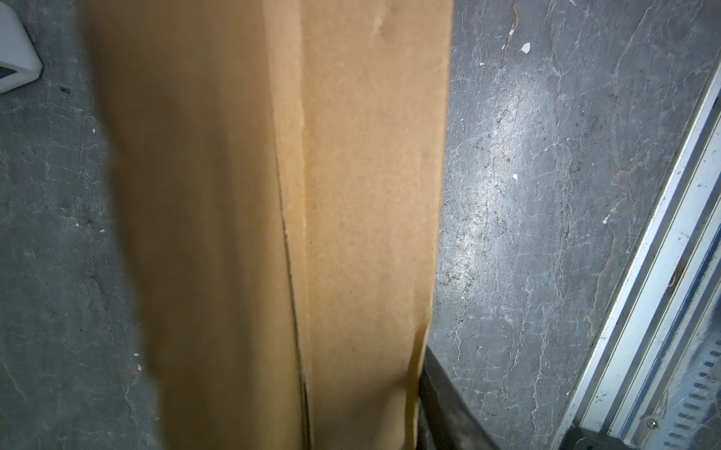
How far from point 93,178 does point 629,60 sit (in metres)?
0.483

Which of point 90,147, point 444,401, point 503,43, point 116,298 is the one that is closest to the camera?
point 444,401

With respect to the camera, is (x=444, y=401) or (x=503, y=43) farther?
(x=503, y=43)

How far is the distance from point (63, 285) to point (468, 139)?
41.5 centimetres

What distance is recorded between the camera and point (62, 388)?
0.890 feet

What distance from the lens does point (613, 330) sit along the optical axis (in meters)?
0.244

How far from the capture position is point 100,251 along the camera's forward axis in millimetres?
246

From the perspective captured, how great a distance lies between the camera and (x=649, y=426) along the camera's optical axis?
0.825ft

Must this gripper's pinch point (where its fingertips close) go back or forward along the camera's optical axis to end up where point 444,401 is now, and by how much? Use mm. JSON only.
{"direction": "back", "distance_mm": 32}

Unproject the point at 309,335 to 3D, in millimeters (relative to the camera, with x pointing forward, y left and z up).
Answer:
(81, 16, -37)

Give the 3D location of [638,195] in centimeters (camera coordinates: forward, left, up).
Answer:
(22.5, -24.9, 1.4)

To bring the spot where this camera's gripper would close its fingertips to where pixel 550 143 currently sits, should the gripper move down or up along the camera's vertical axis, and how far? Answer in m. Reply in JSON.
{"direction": "up", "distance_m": 0.107}

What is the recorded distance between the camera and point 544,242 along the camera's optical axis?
0.764 feet

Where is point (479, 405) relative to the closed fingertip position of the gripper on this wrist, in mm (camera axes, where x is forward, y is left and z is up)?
(166, -124, -134)

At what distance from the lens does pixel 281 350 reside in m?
0.128

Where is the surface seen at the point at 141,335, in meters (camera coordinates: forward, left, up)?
(0.259, 0.224, -0.117)

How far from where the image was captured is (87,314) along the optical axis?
0.257m

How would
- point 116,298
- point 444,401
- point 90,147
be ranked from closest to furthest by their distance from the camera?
point 444,401 < point 90,147 < point 116,298

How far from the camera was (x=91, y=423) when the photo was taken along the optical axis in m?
0.277

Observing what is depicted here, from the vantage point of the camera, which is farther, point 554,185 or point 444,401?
point 554,185

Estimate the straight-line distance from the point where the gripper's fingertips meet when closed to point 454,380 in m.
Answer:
0.218

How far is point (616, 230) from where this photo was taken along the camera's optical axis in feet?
0.754

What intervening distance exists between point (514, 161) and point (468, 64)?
8.8 cm

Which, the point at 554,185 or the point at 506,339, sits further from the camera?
the point at 506,339

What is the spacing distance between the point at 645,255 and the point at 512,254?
0.121 meters

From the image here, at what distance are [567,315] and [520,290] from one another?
5.2cm

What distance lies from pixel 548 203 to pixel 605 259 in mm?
76
